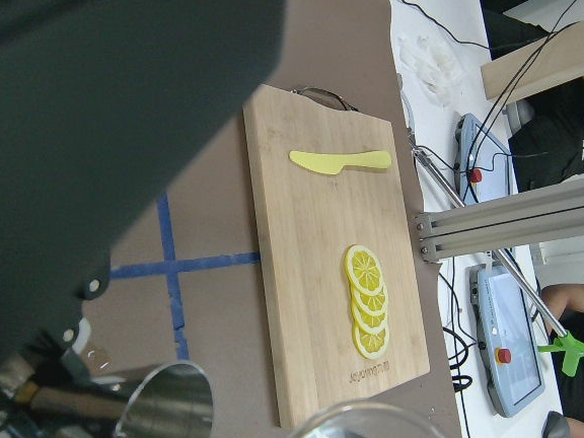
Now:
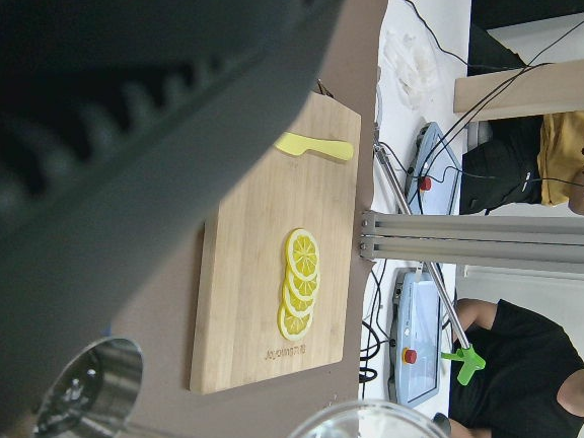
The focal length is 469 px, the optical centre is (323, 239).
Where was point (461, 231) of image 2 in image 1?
[526, 209]
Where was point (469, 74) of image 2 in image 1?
[494, 57]
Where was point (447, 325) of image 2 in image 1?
[537, 316]
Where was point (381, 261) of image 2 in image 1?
[448, 262]
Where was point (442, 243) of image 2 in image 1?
[508, 227]
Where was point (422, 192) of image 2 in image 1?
[474, 184]
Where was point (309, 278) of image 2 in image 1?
[376, 292]
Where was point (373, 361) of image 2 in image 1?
[465, 367]
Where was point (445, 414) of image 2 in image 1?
[559, 411]
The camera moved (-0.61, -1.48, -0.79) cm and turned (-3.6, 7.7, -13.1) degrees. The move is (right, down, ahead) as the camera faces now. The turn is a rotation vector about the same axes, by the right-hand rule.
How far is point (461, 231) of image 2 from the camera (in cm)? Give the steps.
In image 1: (526, 209)
Lens distortion: small
Corrected for the turn = (526, 209) rotated by (3.6, -7.7, 13.1) degrees = (460, 219)
Shift in y = 219 - 231 = -12 px
Pixels from centre = 219 - 239 = -20 px
Depth = (focal length * move down - pixels from centre * move ahead) / shift = (469 * (-1.48) - (-20) * (-0.79)) / (-12) = (-694.12 - 15.8) / (-12) = -709.92 / (-12) = 59.2 cm
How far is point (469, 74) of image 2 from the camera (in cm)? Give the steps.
In image 1: (494, 57)
Lens distortion: small
Corrected for the turn = (494, 57) rotated by (3.6, -7.7, 13.1) degrees = (468, 67)
Shift in y = 67 - 74 = -7 px, too small to triangulate
Depth ≈ 142.4 cm
